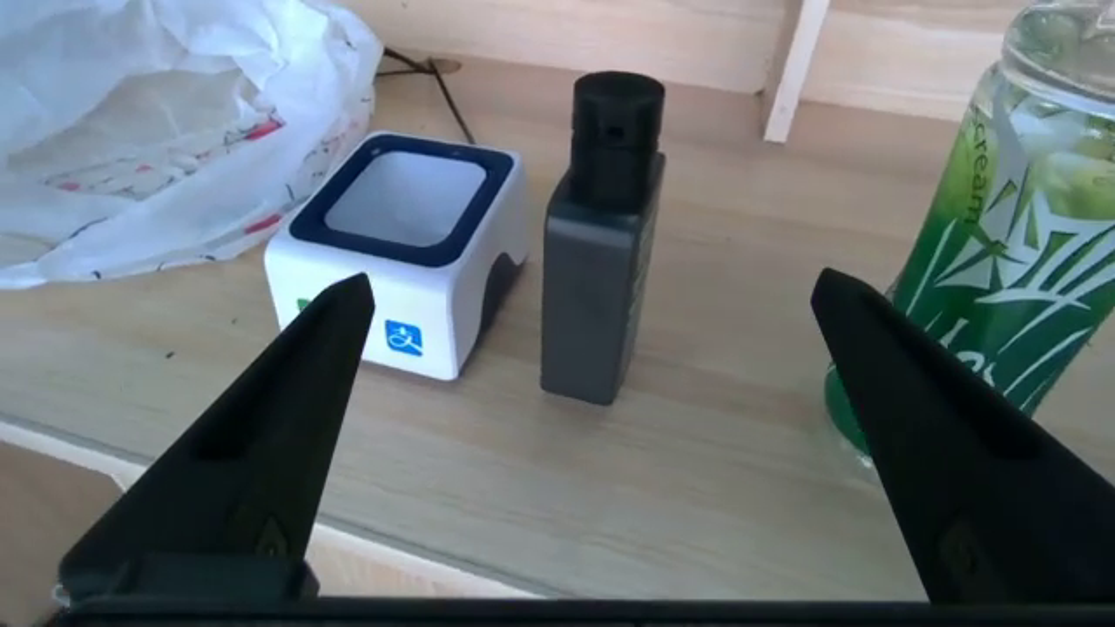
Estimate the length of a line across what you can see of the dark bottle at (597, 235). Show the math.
True span ≈ 14.0 cm
Edges: (573, 397), (623, 71)
Apparent span = √((623 − 573)² + (397 − 71)²) = 330 px
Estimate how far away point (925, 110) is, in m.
0.521
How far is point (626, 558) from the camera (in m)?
0.221
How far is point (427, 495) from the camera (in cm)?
23.8
